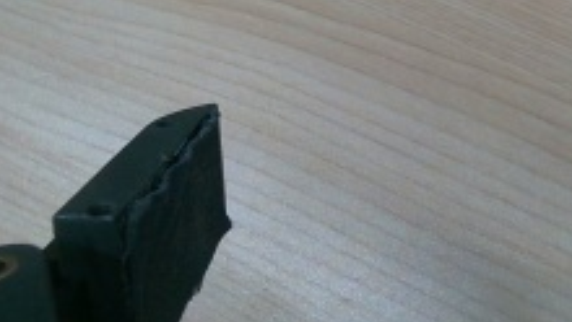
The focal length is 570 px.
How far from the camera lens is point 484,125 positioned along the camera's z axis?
153mm

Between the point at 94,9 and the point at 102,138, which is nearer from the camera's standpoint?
the point at 102,138

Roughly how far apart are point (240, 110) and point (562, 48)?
0.100 m

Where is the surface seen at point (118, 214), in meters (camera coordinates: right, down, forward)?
(-0.018, 0.006, 0.068)

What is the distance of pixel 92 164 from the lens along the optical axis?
16.0 cm

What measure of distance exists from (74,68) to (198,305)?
0.082 metres

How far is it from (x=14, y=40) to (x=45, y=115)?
0.032 meters

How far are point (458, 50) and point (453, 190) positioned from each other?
4.7cm

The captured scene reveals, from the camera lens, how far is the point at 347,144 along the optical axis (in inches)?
6.11

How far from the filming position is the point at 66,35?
0.596ft

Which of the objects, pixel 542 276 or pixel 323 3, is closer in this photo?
pixel 542 276

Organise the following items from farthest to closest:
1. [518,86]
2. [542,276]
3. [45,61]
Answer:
[45,61] → [518,86] → [542,276]

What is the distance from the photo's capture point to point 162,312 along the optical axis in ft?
0.256

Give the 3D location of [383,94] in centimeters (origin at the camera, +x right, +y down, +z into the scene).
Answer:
(2.8, -1.9, 16.1)

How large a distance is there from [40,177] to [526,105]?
13.4 centimetres

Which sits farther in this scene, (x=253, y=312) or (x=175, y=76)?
(x=175, y=76)

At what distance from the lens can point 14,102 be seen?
17.2 centimetres

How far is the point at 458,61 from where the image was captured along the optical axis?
0.164 meters

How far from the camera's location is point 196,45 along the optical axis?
0.176m

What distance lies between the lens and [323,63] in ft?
0.551

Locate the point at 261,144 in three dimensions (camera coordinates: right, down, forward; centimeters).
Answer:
(-0.6, -0.5, 15.8)

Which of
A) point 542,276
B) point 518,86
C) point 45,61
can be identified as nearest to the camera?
point 542,276
